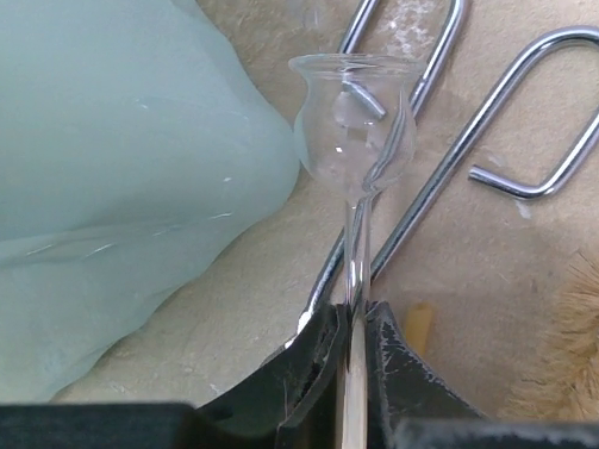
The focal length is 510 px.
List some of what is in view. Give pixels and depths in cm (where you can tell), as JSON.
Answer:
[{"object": "glass funnel", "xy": [353, 130]}, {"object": "blue tub", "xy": [52, 153], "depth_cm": 19.9}]

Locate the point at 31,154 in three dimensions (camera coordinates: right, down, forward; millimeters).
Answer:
(-95, -25, 202)

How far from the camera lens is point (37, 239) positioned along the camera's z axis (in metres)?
0.209

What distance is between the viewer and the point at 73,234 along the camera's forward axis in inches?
7.95

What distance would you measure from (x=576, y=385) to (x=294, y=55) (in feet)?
0.414

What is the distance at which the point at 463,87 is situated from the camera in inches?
5.43

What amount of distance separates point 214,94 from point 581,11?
11.1 centimetres

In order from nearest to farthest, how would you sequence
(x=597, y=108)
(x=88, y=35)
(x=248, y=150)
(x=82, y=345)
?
(x=597, y=108)
(x=248, y=150)
(x=88, y=35)
(x=82, y=345)

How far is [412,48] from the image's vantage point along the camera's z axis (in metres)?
0.143

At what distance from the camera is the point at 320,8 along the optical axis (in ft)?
0.512

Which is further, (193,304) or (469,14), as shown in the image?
(193,304)

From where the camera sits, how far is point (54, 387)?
8.62 inches

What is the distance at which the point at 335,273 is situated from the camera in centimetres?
16.0

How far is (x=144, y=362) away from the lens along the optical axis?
0.649 feet

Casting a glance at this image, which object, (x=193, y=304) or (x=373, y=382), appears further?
(x=193, y=304)

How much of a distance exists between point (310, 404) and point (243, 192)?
102mm

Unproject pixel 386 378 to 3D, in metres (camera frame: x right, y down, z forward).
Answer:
(0.015, 0.027, 0.087)

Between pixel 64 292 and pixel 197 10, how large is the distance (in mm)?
115
